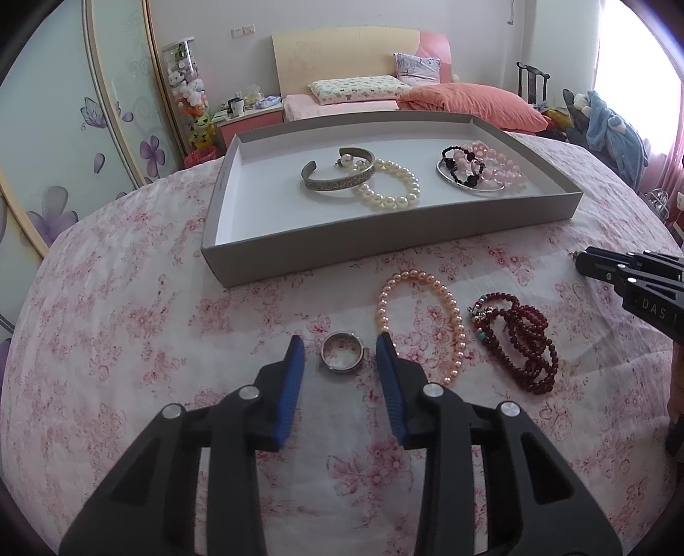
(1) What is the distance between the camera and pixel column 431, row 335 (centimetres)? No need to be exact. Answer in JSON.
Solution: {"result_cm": 13}
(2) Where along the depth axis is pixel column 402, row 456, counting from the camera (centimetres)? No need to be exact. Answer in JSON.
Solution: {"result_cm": 9}
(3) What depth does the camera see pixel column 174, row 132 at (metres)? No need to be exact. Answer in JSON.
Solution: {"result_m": 1.51}
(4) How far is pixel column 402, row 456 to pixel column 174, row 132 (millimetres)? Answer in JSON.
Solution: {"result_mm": 2305}
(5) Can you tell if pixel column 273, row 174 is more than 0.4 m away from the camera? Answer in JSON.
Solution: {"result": false}
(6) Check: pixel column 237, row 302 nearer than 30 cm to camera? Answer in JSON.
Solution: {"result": true}
